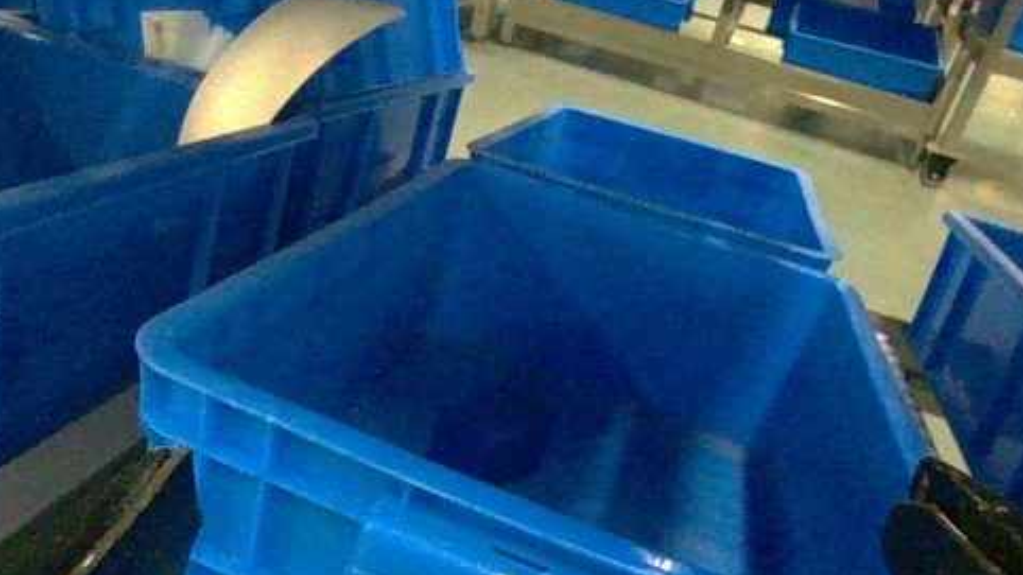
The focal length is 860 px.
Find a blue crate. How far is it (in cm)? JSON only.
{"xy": [741, 200], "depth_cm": 103.1}
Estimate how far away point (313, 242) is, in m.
0.444
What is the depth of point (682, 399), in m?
0.687
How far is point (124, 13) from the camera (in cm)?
77.9
